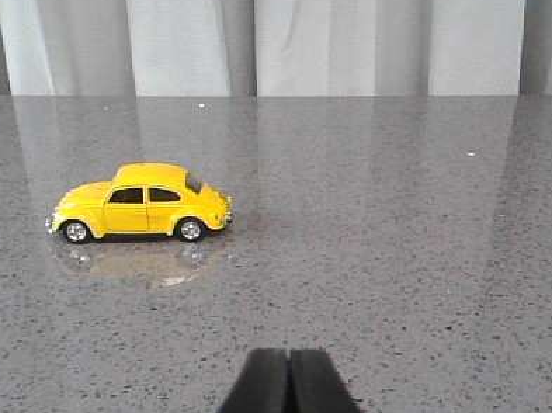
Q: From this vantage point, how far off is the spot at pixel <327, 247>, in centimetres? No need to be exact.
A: Roughly 42 centimetres
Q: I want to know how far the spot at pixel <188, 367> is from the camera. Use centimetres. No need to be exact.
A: Roughly 31 centimetres
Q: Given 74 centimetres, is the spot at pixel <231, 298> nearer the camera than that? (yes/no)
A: Yes
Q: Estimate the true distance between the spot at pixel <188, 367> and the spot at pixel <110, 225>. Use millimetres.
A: Roughly 141 millimetres
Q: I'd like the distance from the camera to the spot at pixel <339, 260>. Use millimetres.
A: Roughly 401 millimetres
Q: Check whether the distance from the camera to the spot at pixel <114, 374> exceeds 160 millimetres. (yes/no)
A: Yes
